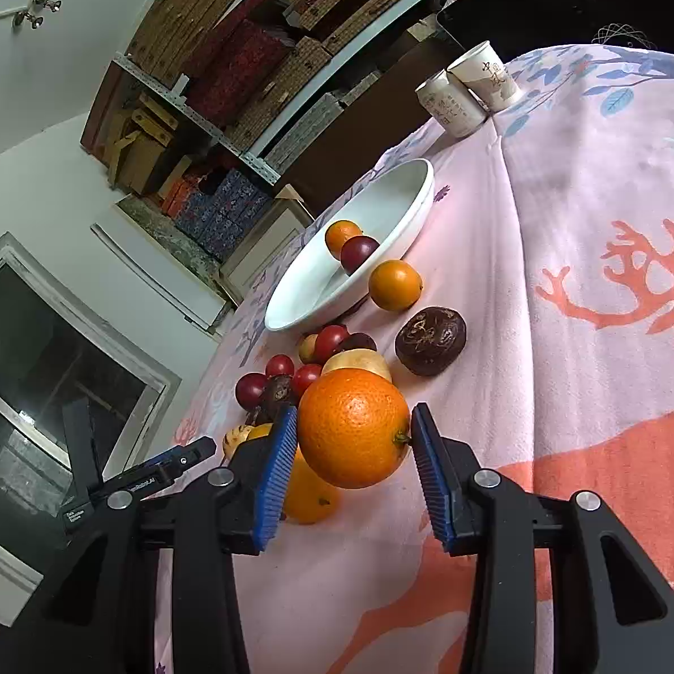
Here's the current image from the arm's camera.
### Please work out how wide the dark fruit @ x=430, y=340 is. I need it in inches. Digits only.
1.6

### Report the depth value at the paper cup @ x=480, y=69. I need it in inches. Digits only.
12.6

### Is the plate @ x=313, y=292 or the pink deer-print cloth @ x=615, y=233 the nearer one?
pink deer-print cloth

